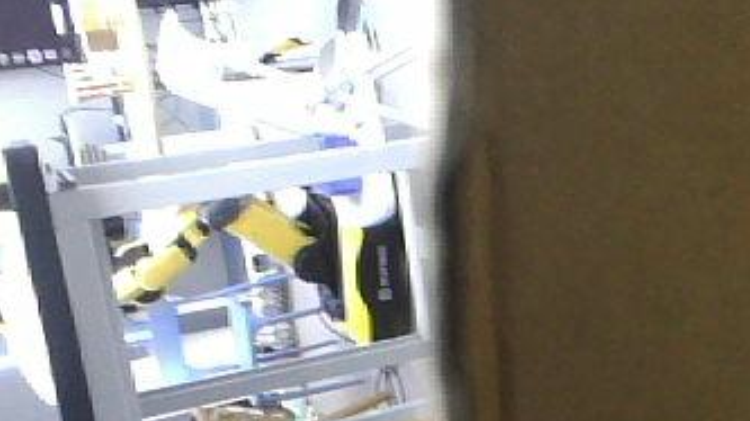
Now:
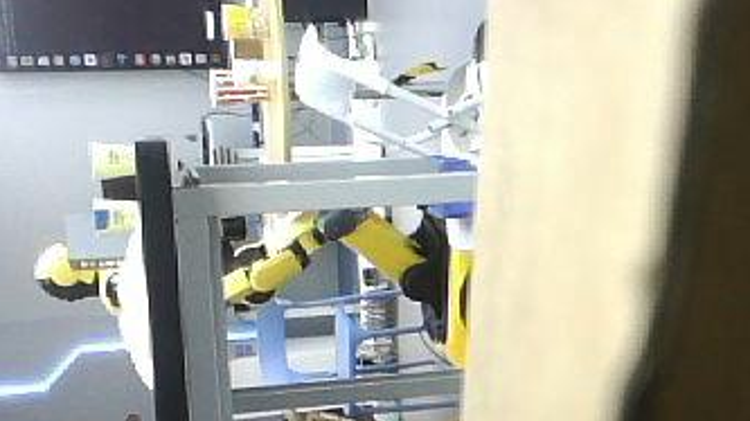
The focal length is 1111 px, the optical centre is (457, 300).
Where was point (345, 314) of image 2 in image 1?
[239, 303]
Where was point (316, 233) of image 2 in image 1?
[200, 224]
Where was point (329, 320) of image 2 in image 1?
[223, 312]
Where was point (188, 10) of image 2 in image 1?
[31, 5]
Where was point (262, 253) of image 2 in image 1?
[145, 251]
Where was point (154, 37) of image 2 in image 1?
out of view
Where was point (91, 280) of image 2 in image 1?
out of view
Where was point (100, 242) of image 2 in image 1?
out of view
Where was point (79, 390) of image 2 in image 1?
out of view
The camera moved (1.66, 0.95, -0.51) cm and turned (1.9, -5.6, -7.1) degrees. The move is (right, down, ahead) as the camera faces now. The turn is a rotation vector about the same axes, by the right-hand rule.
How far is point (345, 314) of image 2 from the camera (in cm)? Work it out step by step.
Match in image 1: (239, 303)
Lens distortion: small
Corrected for the turn = (239, 303) rotated by (-1.9, 5.6, 7.1) degrees = (349, 320)
Shift in y = 320 - 314 = 6 px, too small to triangulate
Depth: about 402.1 cm
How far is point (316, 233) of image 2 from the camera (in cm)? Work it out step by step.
Match in image 1: (200, 224)
Lens distortion: small
Corrected for the turn = (200, 224) rotated by (-1.9, 5.6, 7.1) degrees = (321, 238)
Shift in x = 321 - 316 = 5 px, too small to triangulate
Depth: about 320.8 cm
